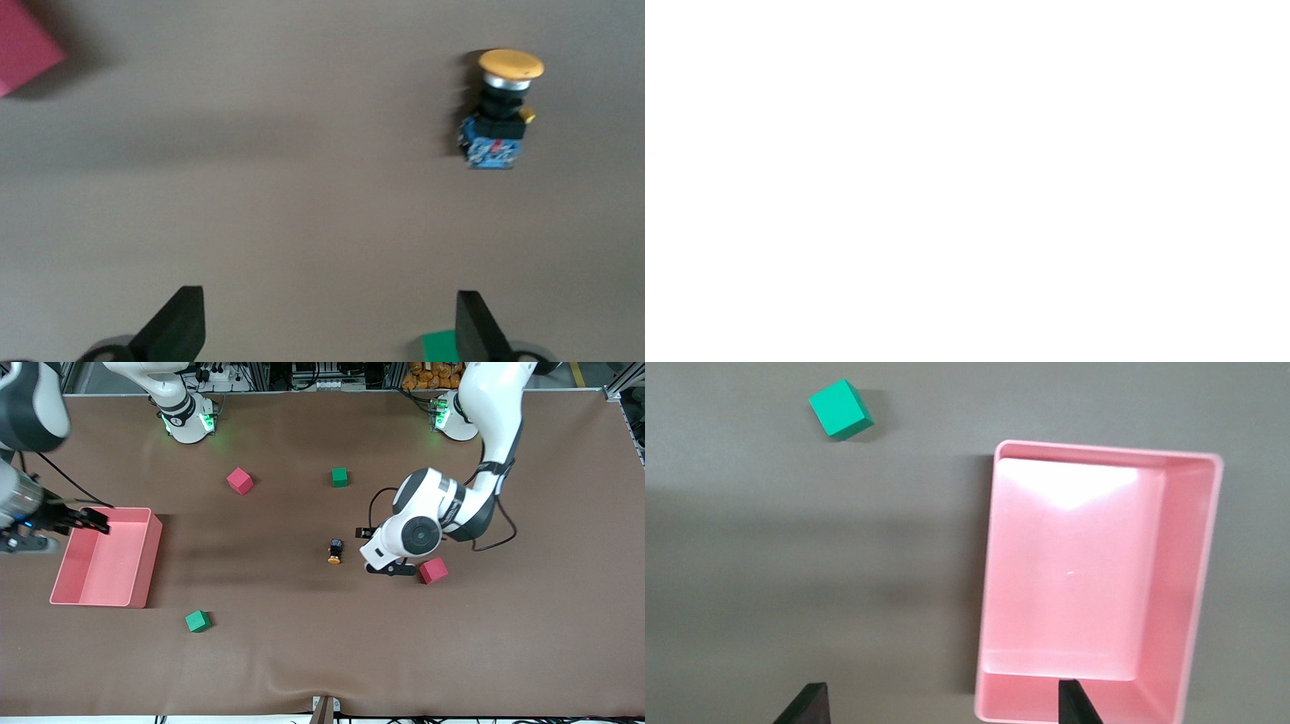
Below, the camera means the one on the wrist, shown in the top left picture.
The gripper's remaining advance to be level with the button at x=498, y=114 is 12.3 centimeters.
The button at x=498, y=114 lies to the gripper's right.
